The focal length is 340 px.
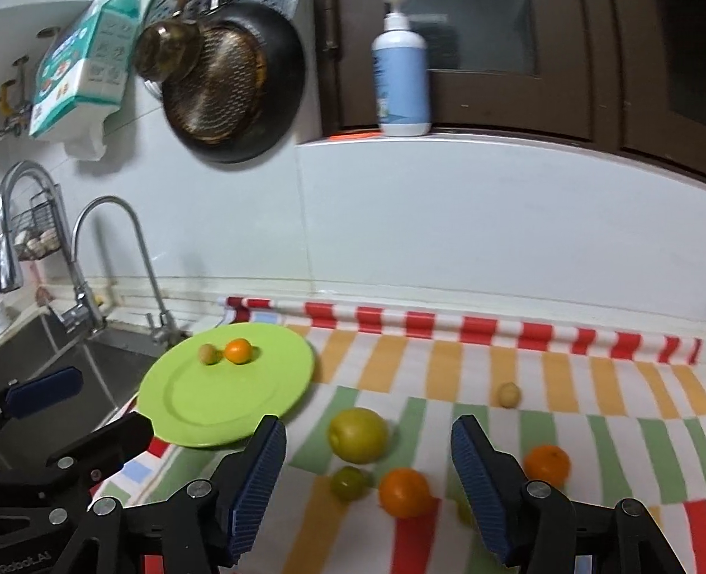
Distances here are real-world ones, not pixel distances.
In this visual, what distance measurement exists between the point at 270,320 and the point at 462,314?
0.28 metres

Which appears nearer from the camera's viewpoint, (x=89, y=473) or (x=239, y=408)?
(x=89, y=473)

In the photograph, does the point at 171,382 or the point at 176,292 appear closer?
the point at 171,382

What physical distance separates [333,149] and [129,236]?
1.486 ft

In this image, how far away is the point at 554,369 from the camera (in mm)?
356

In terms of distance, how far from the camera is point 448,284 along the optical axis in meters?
0.43

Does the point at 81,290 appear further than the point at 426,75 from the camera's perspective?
Yes

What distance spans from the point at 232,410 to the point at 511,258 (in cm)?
36.7

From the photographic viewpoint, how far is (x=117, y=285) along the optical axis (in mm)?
642

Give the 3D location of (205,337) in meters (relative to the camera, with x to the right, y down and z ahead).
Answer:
(-0.209, 0.066, 0.454)

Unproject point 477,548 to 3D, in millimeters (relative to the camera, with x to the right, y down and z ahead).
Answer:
(90, 188, 185)

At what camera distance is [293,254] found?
479 millimetres

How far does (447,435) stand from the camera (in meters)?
0.29

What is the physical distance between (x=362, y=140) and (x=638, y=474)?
1.518 ft

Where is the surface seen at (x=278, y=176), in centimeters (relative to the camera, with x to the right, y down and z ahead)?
(-9.9, -14.7, 43.4)

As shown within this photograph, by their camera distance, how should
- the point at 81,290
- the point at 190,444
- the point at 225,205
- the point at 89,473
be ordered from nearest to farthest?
the point at 89,473, the point at 190,444, the point at 225,205, the point at 81,290

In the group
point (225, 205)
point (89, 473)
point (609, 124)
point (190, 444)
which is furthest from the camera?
point (225, 205)

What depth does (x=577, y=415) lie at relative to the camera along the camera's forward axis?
28.7cm

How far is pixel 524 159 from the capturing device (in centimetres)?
33.2

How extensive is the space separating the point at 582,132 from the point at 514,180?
0.473 ft

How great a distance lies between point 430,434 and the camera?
0.972 feet

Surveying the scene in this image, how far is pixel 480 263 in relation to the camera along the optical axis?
0.40 meters

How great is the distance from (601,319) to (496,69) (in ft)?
1.16
